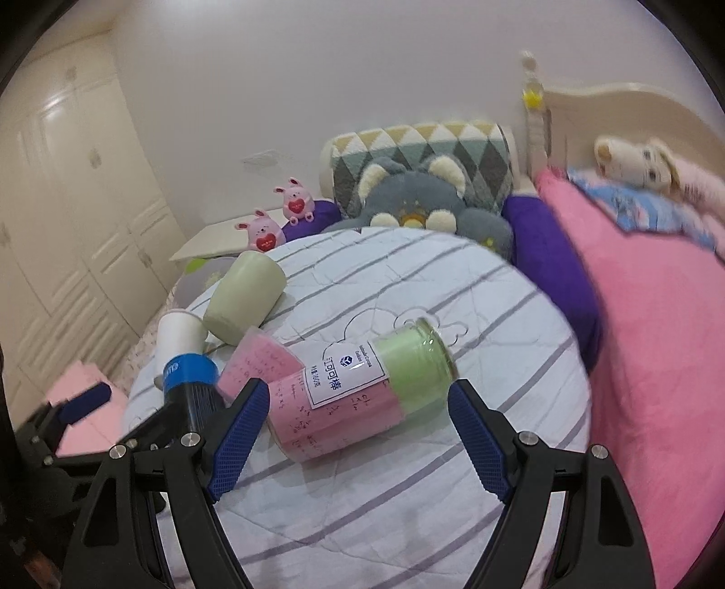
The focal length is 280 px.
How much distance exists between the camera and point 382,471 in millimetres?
180

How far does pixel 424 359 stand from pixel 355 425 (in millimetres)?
63

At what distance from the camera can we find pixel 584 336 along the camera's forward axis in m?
0.416

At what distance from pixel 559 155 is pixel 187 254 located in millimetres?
1869

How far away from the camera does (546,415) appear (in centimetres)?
17.3

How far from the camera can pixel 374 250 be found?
1.314 ft

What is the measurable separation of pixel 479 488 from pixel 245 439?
0.159 metres

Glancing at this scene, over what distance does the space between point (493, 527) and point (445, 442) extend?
7.8 cm

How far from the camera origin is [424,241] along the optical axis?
0.391 metres

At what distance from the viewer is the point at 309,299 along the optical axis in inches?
13.92

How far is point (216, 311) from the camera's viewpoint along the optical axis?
0.943 feet

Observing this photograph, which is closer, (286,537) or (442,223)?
(286,537)

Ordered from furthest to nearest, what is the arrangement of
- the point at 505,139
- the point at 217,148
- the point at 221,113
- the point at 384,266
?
1. the point at 217,148
2. the point at 221,113
3. the point at 505,139
4. the point at 384,266

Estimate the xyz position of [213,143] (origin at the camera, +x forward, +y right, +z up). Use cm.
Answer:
(118.8, -79.1, 91.7)

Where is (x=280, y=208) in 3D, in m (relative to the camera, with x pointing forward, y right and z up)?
(1.412, -0.420, 0.556)

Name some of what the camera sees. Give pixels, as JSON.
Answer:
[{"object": "label-wrapped clear plastic cup", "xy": [363, 394]}]

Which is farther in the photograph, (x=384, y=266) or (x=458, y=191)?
(x=458, y=191)

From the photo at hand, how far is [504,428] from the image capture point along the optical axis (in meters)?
0.076
